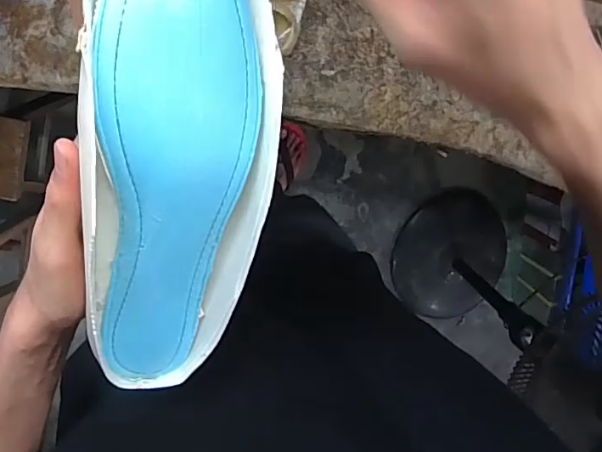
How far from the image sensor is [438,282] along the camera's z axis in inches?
62.65

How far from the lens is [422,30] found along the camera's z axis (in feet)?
0.580

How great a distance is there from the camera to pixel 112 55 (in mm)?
195

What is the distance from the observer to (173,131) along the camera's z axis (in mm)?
217

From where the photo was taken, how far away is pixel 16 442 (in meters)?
0.331

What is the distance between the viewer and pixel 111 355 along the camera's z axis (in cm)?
27.3

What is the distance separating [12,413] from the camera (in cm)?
31.5

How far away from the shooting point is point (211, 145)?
0.229 metres

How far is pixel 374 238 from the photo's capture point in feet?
5.225
